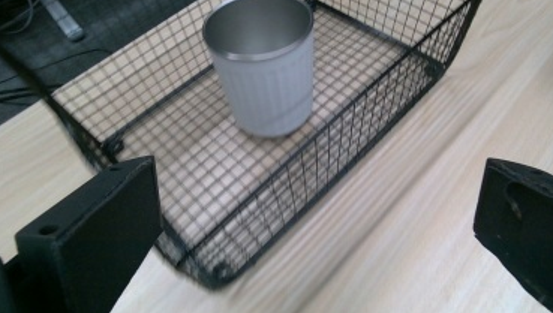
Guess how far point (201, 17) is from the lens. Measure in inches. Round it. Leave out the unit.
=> 18
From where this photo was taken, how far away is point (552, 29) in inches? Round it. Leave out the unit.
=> 15
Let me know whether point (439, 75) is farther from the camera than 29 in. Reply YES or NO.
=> NO
